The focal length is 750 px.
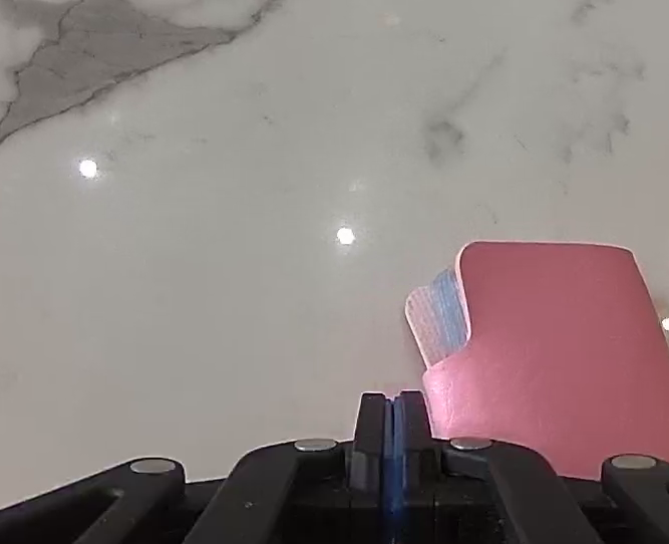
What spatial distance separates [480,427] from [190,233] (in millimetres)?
96

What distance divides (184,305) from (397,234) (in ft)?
0.223

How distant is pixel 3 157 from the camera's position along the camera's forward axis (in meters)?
0.208

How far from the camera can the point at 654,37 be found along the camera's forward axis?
31.4 centimetres

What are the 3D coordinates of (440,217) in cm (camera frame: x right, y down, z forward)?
(3.3, -1.7, 23.1)

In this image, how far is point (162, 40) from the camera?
0.244 m

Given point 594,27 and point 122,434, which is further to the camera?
point 594,27

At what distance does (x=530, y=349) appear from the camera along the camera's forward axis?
186 millimetres

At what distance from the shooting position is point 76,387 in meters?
0.179

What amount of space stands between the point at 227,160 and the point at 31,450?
0.341ft

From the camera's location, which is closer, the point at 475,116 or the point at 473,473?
the point at 473,473

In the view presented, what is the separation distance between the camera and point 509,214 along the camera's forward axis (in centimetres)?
23.7

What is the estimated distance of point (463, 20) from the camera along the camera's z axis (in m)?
0.285

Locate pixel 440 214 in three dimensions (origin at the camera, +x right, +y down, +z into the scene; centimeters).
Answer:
(3.3, -1.8, 23.1)

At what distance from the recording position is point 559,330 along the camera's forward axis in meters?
0.192

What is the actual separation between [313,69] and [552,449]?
150 millimetres

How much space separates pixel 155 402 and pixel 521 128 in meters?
0.160

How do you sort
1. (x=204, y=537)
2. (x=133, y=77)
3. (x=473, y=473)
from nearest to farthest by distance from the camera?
(x=204, y=537), (x=473, y=473), (x=133, y=77)

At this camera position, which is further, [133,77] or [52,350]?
[133,77]

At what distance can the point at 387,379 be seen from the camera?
19.9 cm

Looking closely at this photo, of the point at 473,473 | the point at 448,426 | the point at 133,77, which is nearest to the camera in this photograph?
the point at 473,473

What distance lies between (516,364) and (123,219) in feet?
0.374

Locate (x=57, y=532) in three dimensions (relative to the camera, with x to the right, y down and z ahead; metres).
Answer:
(-0.034, 0.032, 0.084)
